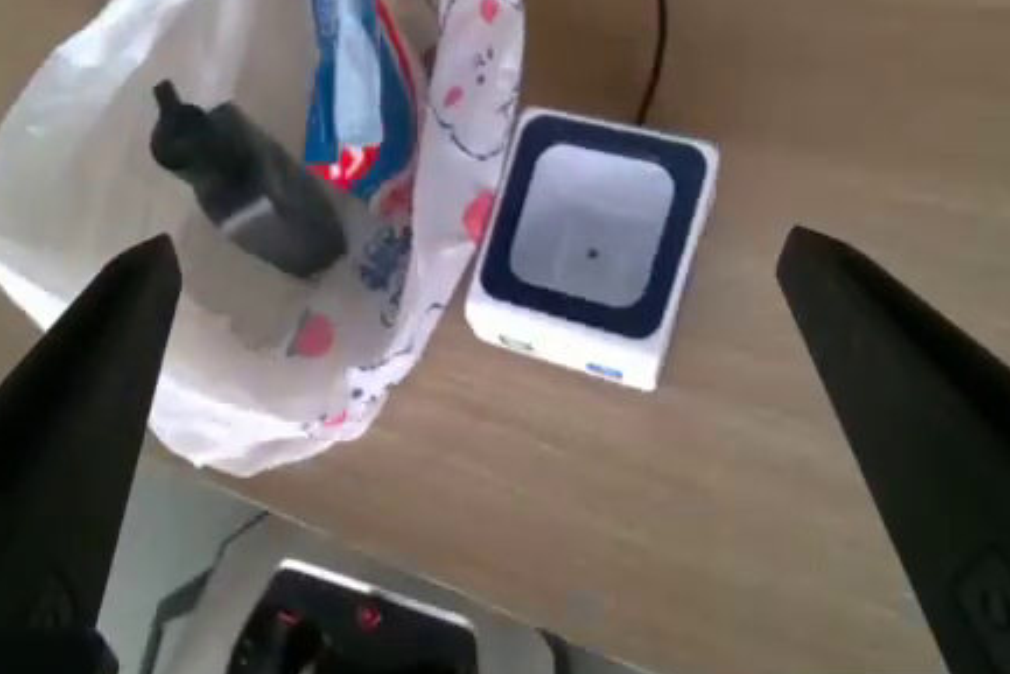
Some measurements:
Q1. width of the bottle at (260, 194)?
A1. 2.0 inches

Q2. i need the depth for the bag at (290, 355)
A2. 16.8 inches

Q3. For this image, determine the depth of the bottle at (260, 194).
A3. 13.8 inches

